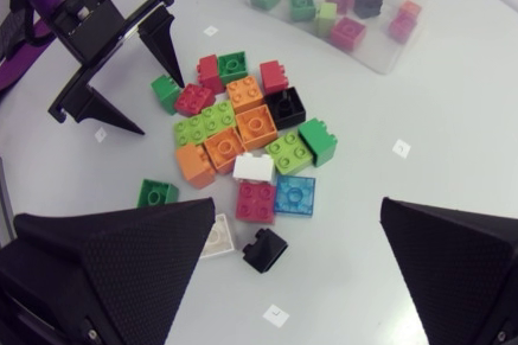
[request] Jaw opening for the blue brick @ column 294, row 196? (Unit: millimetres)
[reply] 32 millimeters.
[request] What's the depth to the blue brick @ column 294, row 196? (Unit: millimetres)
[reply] 218 millimeters.
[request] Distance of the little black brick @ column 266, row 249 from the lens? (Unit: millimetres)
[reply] 188 millimeters.
